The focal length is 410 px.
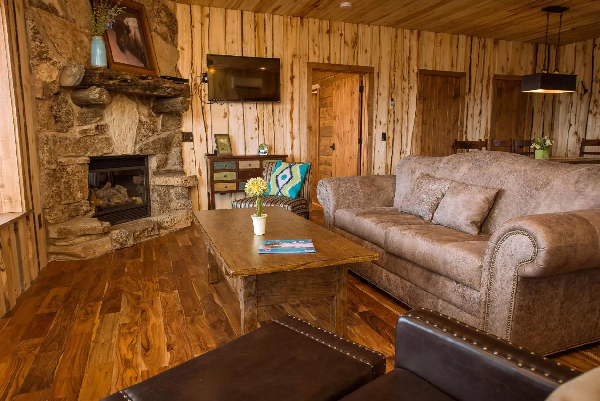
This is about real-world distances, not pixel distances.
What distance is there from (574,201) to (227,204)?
399cm

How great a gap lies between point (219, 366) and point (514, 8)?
18.1ft

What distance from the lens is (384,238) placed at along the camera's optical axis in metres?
2.68

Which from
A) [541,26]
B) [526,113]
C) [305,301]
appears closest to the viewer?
[305,301]

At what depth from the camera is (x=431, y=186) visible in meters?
2.93

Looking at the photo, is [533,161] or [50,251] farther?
[50,251]

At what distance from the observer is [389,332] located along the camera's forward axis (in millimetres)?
2203

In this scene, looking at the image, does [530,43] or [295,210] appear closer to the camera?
[295,210]

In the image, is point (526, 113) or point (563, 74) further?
point (526, 113)

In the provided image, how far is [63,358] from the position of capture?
1943mm

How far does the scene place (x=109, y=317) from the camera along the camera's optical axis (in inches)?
94.5

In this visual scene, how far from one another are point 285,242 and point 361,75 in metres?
4.43

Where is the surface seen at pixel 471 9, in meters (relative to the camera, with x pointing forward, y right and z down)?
(4.97, 2.09, -2.33)

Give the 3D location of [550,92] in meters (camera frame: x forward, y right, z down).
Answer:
(5.33, 3.29, -1.41)

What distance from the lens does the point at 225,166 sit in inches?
191

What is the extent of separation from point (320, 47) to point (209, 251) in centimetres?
362

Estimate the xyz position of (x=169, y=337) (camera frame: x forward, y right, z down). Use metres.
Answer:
(2.15, -0.69, 0.72)

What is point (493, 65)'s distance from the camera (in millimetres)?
6492

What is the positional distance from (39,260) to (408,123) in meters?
5.00

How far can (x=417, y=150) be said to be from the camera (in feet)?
20.6

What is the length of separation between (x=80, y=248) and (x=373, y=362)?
3.19 metres

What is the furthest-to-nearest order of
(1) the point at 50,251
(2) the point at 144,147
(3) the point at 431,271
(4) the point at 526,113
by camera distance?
(4) the point at 526,113 → (2) the point at 144,147 → (1) the point at 50,251 → (3) the point at 431,271

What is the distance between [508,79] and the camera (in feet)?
21.6
